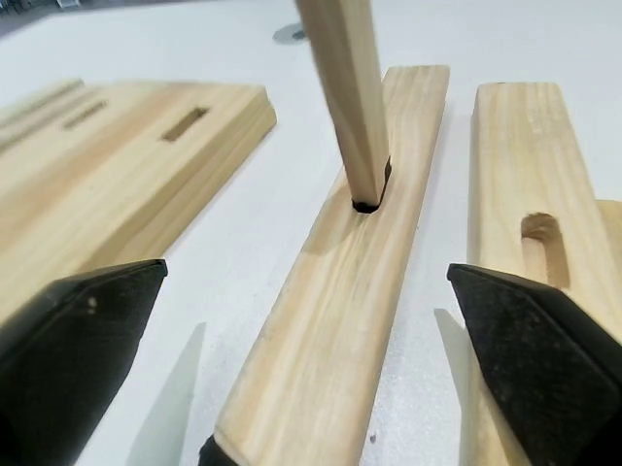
Estimate the true distance between the surface at (180, 259) and the surface at (31, 234). A rough figure will do.
~7 cm
Estimate the true distance between the surface at (192, 423) and the surface at (450, 193). A rough figure will do.
~15 cm
Estimate the true distance between the surface at (503, 380) and the surface at (492, 153). A rough figure will do.
~10 cm
Depth-wise, which is further back, the surface at (503, 380) or the surface at (492, 153)?
the surface at (492, 153)
please estimate depth for the surface at (450, 193)
A rough figure will do.
~15 cm
Give me the depth of the surface at (192, 423). A rough figure will do.
~10 cm
